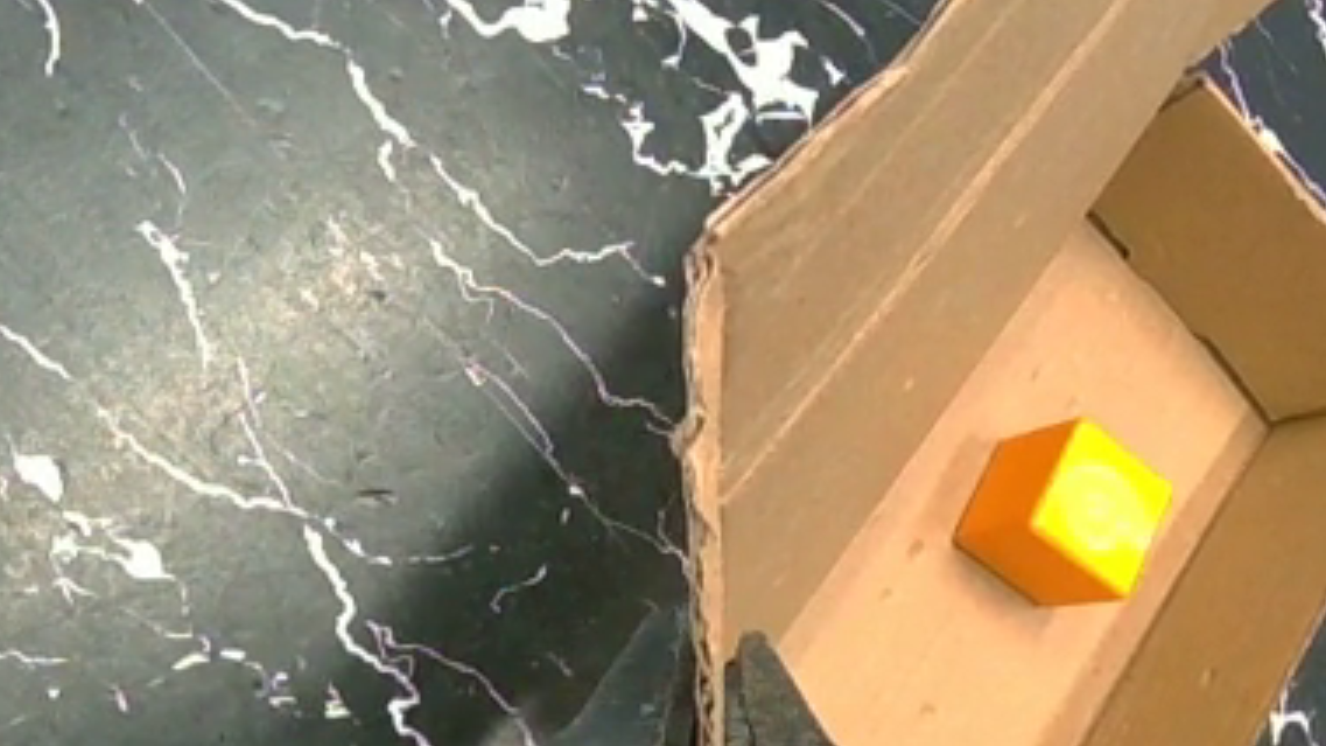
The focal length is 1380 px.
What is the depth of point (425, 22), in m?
0.270
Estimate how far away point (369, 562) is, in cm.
25.4
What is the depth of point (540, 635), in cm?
26.5
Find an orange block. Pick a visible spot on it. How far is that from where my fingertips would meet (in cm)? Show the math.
Where the fingertips would meet: at (710, 664), depth ≈ 14.9 cm
Orange block: at (1068, 513), depth ≈ 28.0 cm
Forward = object depth − fingertip depth = 28.0 − 14.9 = 13.1 cm
Right of the fingertips ≈ 7.1 cm
Down from the fingertips ≈ -1.4 cm
Distance = √(forward² + right² + down²) = √(13.1² + 7.1² + (-1.4)²) = 15.0 cm
